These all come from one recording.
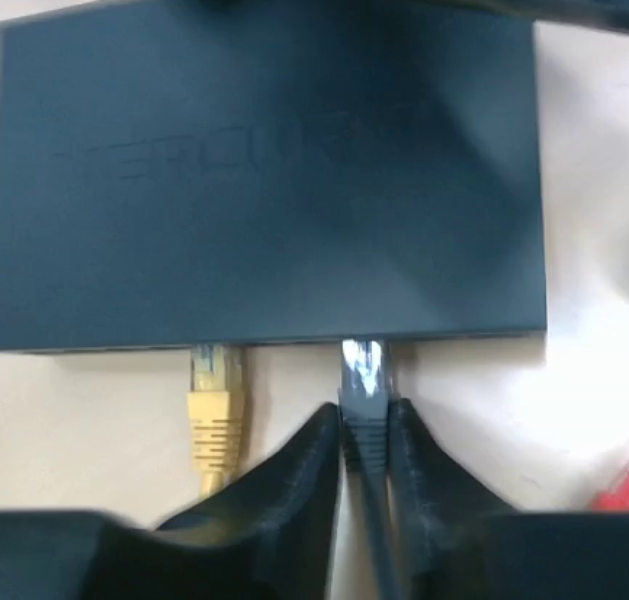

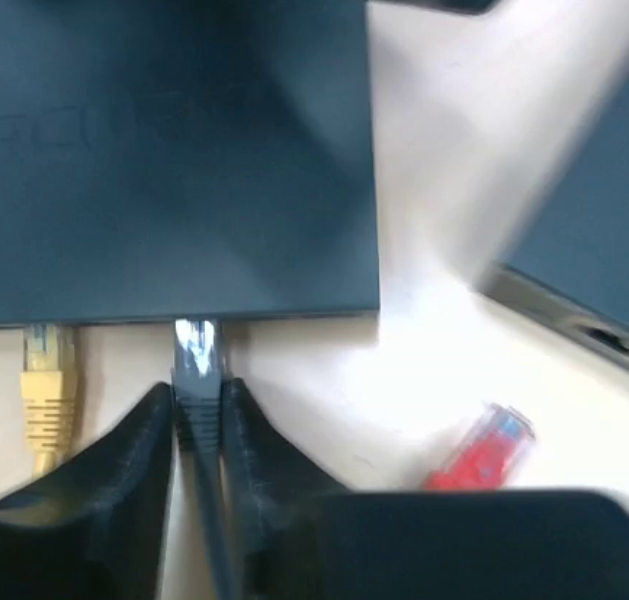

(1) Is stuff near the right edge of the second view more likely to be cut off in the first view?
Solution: yes
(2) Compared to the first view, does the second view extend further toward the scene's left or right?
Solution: right
